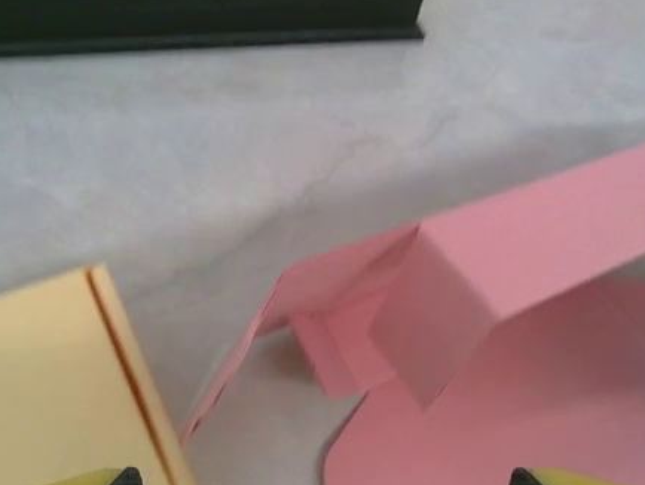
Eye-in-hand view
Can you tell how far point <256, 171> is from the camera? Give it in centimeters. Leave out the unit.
30.8
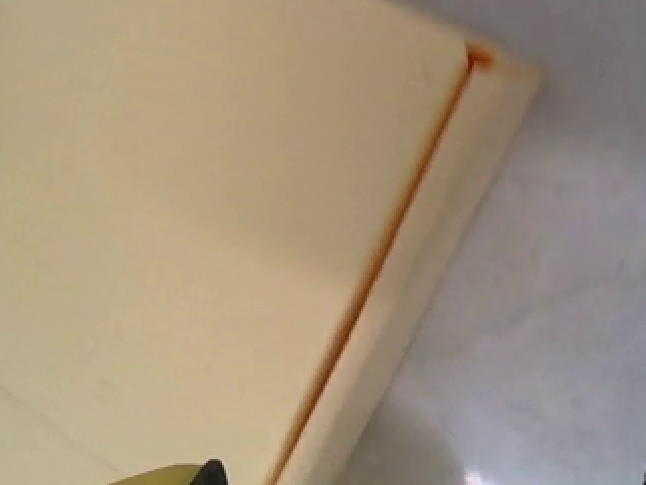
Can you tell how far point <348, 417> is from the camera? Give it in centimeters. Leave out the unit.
15.6
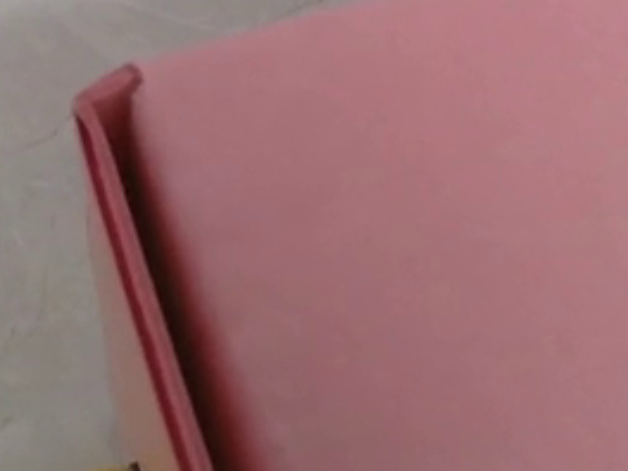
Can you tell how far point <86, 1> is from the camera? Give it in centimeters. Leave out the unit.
16.9
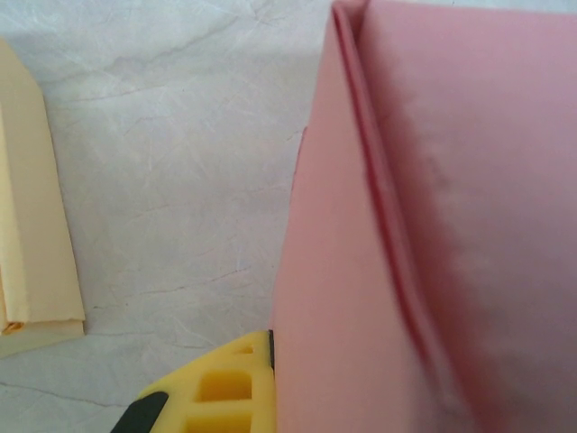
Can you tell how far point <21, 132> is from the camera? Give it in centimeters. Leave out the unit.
12.0
